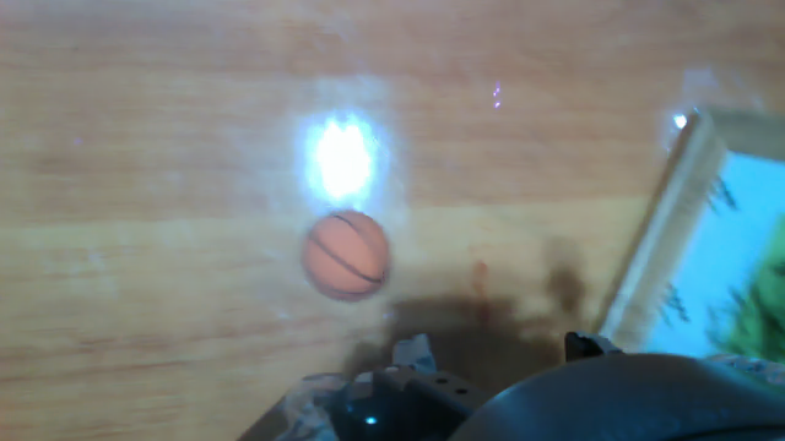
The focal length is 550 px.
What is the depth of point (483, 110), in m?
0.41
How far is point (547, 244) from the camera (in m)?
0.42
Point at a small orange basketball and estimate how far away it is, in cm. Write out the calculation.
Position in the image: (347, 246)
Edges: (345, 211), (345, 300)
Size in the image = 300 - 211 = 89 px
True size ≈ 6.6 cm
Distance = focal length · true size / size in the image = 550 · 6.6 / 89 = 40.8 cm
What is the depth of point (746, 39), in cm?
42.9
